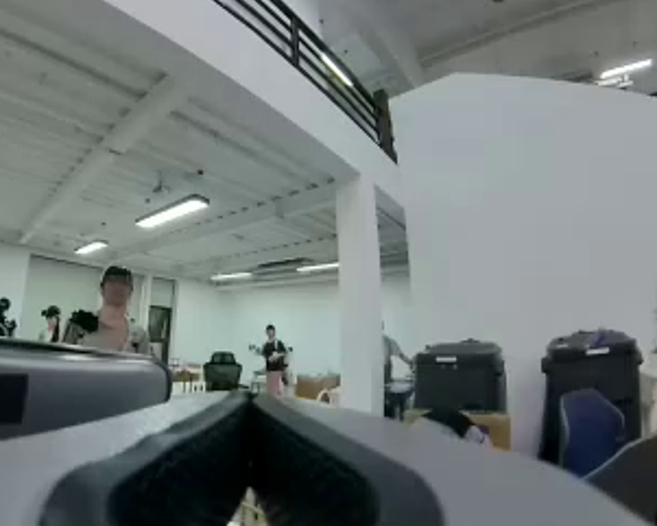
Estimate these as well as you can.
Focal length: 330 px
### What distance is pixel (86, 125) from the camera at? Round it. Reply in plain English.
The distance between the lens and pixel (86, 125) is 192 cm.

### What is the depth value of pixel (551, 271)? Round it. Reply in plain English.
From the viewpoint of this photo, pixel (551, 271) is 285 cm away.

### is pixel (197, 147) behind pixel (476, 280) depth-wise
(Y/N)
N

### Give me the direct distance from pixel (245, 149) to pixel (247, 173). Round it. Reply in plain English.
The direct distance between pixel (245, 149) and pixel (247, 173) works out to 45 cm.

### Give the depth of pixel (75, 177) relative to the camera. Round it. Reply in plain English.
The range from the camera to pixel (75, 177) is 236 cm.

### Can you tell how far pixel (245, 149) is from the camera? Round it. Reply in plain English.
In camera coordinates, pixel (245, 149) has a depth of 264 cm.

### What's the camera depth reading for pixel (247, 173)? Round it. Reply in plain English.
Along the camera's viewing axis, pixel (247, 173) is 306 cm out.

